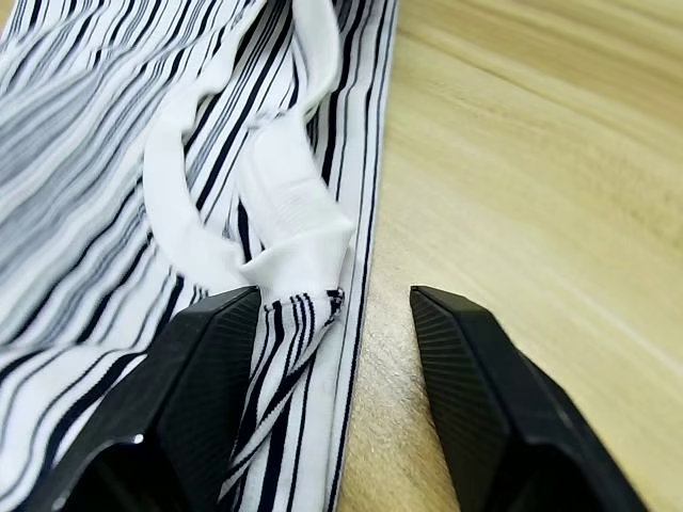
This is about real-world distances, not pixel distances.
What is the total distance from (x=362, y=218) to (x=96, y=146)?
0.394ft

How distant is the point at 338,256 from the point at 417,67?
0.122 meters

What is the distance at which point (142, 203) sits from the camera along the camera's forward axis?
124 millimetres

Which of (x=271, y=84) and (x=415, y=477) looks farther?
(x=271, y=84)

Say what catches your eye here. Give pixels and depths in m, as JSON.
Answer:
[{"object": "cream ribbed collar", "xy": [162, 192], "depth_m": 0.123}]

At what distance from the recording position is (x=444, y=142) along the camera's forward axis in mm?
138

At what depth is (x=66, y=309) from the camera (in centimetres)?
10.0

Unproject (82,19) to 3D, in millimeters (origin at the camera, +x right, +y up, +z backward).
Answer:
(-156, 154, -190)

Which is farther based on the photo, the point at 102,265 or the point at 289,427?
the point at 102,265

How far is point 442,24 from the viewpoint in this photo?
17.7 cm

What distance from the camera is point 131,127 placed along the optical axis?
14.5 cm

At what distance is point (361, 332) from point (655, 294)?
0.096 m

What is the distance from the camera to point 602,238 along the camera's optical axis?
11.5 cm

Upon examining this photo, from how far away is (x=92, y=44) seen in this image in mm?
179

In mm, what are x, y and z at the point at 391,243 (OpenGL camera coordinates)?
(18, 11, -115)

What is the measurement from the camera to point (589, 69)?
0.159 meters

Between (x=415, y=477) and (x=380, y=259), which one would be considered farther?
(x=380, y=259)

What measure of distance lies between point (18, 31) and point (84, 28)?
0.164ft
